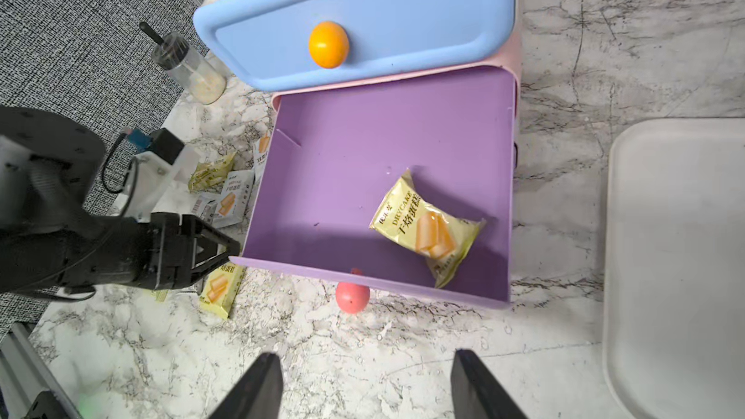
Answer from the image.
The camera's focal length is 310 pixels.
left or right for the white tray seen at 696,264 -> right
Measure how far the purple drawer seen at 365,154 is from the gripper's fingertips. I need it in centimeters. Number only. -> 19.3
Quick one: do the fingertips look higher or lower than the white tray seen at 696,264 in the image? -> Lower.
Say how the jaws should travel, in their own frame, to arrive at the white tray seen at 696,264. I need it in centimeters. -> 23.5 to the right, 5.0 down, 11.5 forward
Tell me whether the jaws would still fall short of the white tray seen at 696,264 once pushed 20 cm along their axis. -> No.
